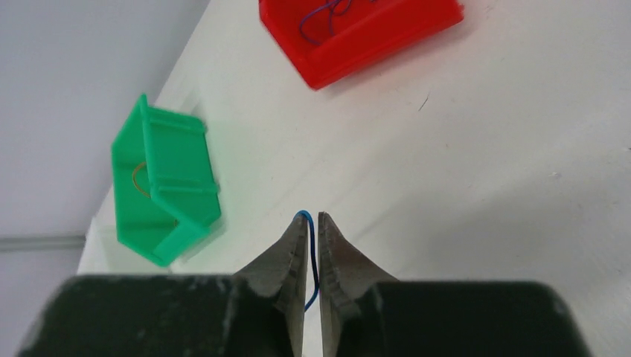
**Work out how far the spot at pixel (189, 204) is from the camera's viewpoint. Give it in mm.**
349mm

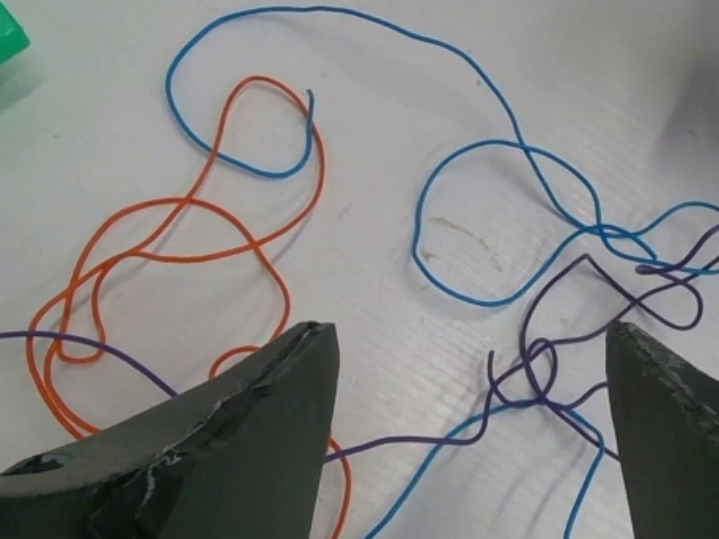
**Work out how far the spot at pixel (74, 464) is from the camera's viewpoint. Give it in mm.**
79mm

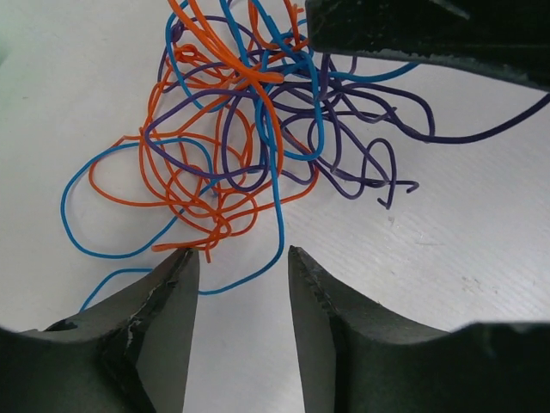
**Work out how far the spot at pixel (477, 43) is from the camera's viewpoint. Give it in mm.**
67mm

